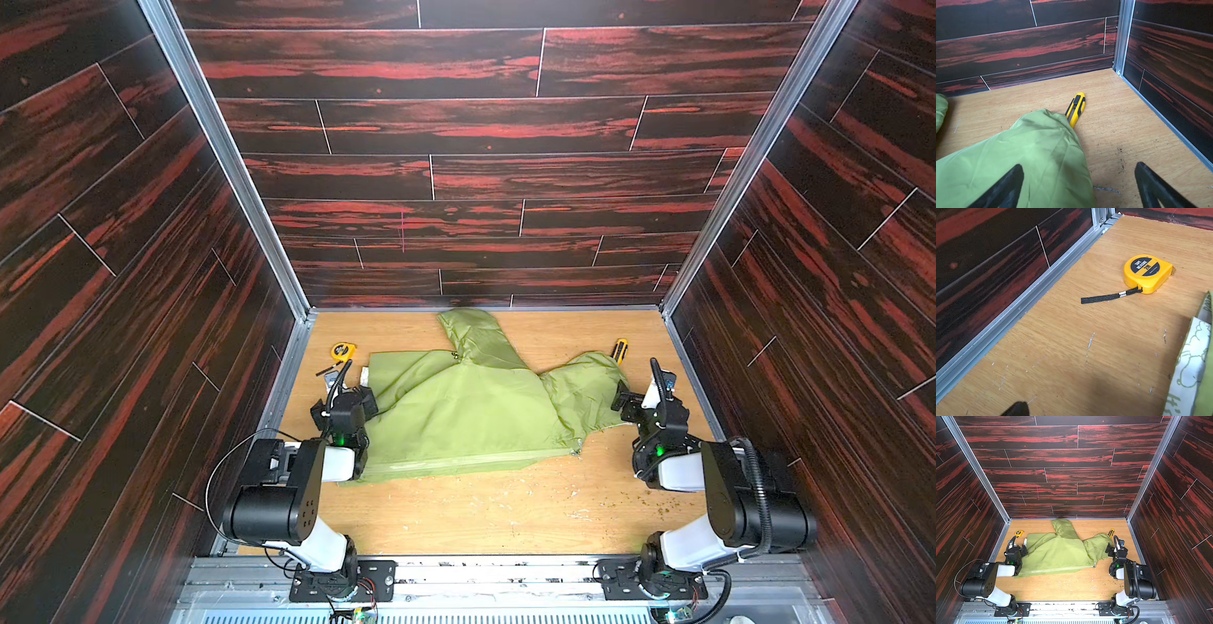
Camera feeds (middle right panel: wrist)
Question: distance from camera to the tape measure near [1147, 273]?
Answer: 238 mm

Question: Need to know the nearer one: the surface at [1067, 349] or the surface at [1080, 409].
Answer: the surface at [1080, 409]

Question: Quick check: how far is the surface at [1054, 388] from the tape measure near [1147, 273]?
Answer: 170 mm

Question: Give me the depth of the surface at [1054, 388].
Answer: 195 mm

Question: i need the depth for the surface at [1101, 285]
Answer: 272 mm

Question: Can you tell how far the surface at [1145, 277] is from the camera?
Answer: 235 mm

